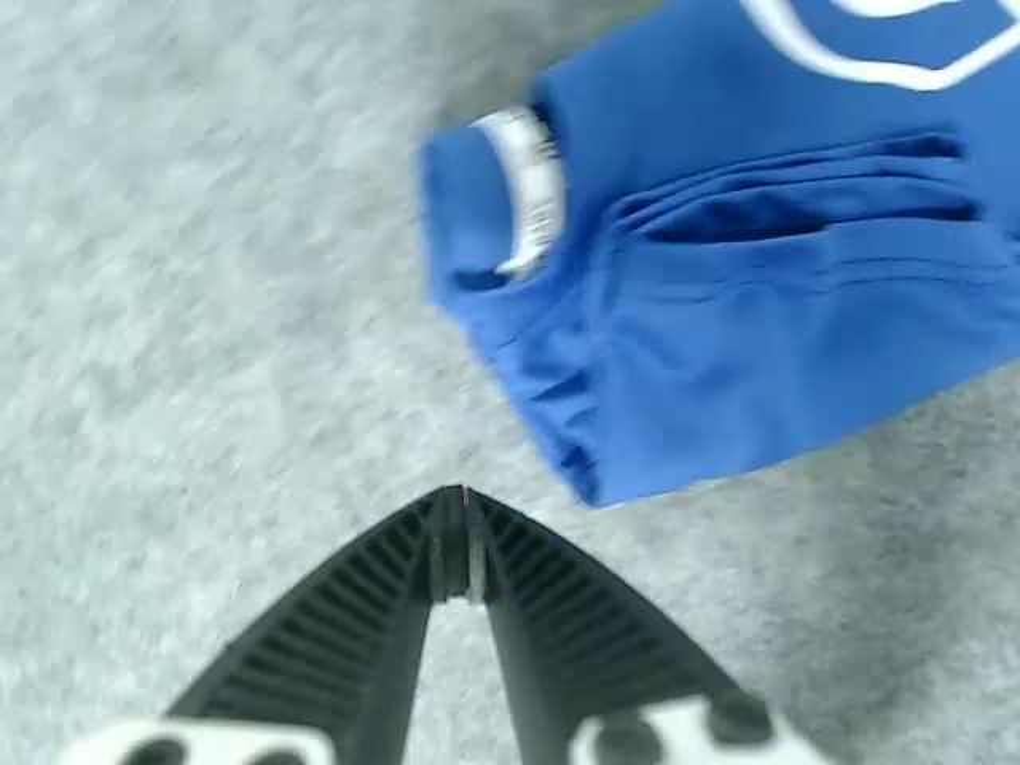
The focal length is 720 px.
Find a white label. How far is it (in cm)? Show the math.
Location: (525, 188)
Opposite edges: (511, 109), (536, 265)
Apparent size = √((536 - 511)² + (265 - 109)²) = 158 px
True size ≈ 4.1 cm
Depth = focal length × true size / apparent size = 720 × 4.1 / 158 = 18.7 cm
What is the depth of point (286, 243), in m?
0.212
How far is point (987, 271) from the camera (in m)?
0.188
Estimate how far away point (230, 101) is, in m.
0.203
